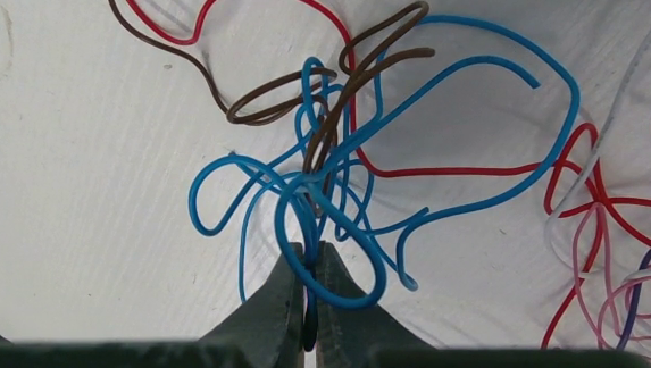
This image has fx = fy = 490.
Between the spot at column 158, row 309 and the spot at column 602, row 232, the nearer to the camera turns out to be the spot at column 602, row 232.
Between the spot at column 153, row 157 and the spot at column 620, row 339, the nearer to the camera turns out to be the spot at column 620, row 339.
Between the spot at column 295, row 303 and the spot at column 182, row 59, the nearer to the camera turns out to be the spot at column 295, row 303.
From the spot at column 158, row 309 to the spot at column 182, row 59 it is 0.140 m.
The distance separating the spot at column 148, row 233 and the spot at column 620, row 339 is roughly 0.195 m.
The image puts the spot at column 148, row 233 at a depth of 0.224 m.
